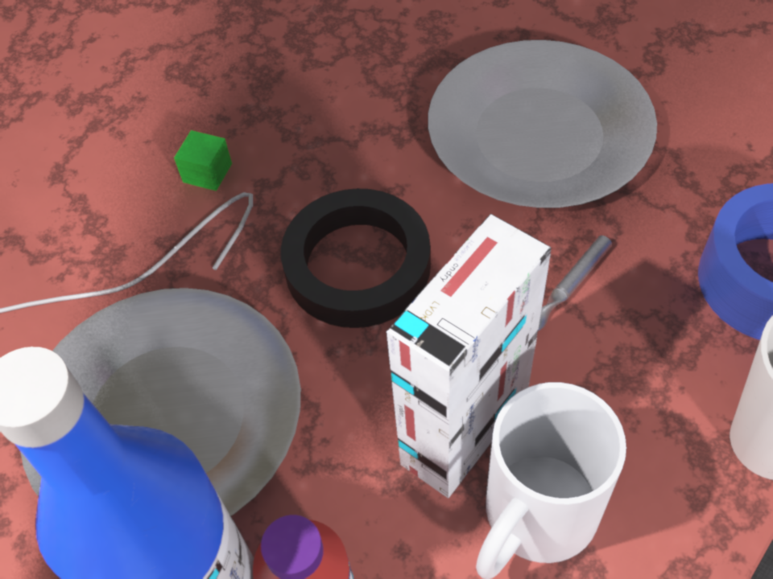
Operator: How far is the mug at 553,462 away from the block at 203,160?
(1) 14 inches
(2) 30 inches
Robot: (1)
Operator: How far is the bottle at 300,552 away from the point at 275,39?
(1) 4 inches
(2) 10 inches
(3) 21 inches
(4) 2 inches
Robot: (3)
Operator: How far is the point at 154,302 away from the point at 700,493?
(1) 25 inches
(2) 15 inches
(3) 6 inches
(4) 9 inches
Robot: (2)
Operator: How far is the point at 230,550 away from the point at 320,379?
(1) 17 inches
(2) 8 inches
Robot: (2)
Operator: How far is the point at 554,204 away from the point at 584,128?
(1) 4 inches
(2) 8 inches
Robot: (1)
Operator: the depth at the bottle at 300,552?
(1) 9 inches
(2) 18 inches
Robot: (2)
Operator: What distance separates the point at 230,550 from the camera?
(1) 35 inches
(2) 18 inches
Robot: (2)
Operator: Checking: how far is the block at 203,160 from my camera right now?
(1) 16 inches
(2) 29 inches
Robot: (2)
